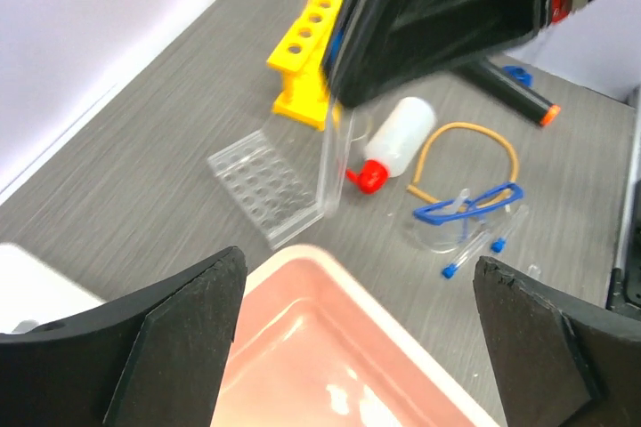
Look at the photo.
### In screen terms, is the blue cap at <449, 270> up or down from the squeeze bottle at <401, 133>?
down

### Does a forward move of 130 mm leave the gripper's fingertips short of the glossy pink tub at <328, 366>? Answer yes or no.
no

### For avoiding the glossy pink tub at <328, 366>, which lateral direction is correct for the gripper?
right

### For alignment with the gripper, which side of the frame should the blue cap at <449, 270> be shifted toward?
left

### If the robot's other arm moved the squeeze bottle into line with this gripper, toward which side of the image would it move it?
left

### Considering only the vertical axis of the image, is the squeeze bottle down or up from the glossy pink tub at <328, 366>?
up

